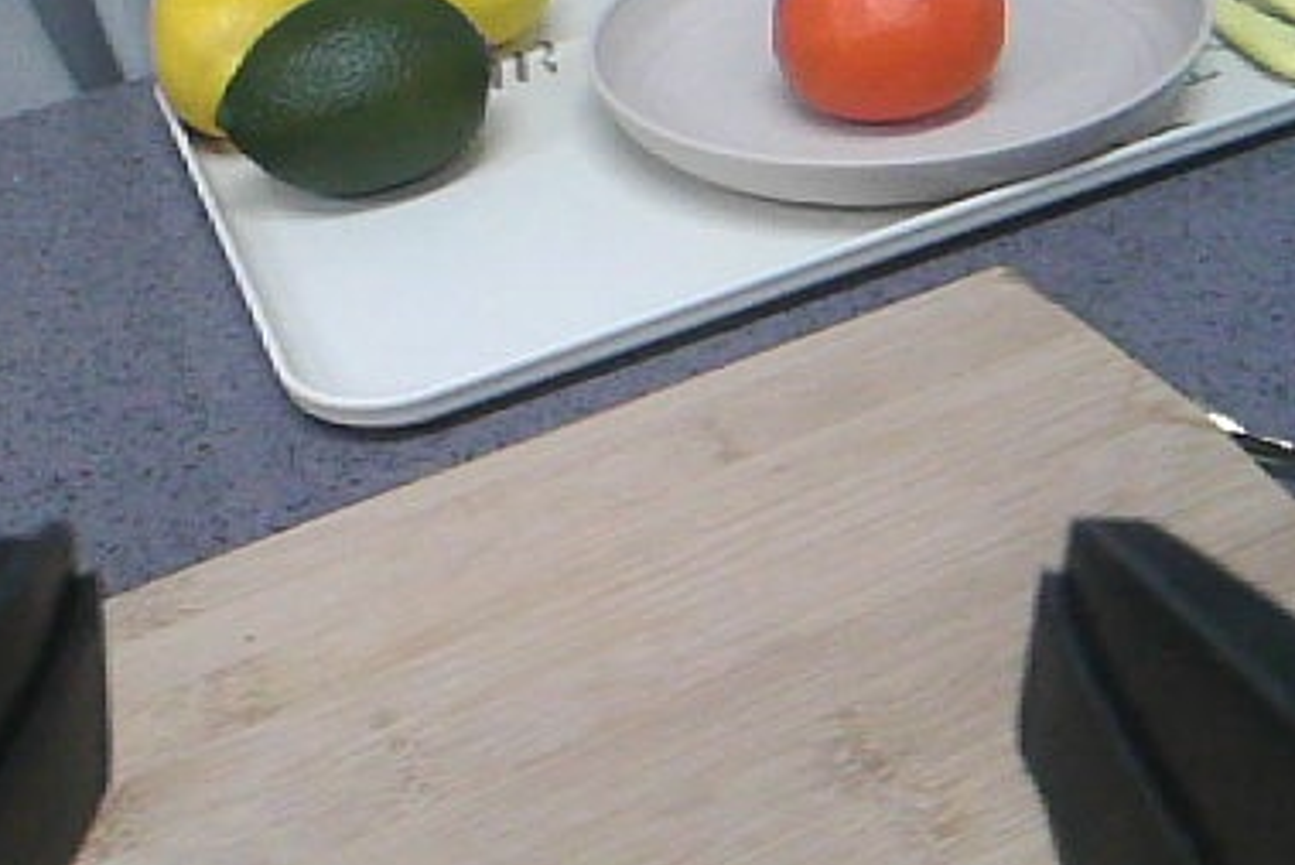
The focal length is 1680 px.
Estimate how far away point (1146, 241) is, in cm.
46.7
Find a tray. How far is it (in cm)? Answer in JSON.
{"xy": [565, 251], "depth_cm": 49.7}
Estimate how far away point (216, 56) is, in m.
0.547
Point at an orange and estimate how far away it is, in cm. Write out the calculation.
Pixel: (890, 11)
Edge pixels: (777, 17), (1002, 17)
Span in the image = 1002 - 777 = 225 px
Physical span: about 6.7 cm
Distance = focal length * physical span / span in the image = 1680 * 6.7 / 225 = 50.0 cm
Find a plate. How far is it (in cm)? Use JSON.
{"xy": [1112, 11], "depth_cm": 57.6}
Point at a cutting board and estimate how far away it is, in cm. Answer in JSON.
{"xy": [572, 788], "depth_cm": 31.3}
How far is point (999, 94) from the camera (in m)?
0.540
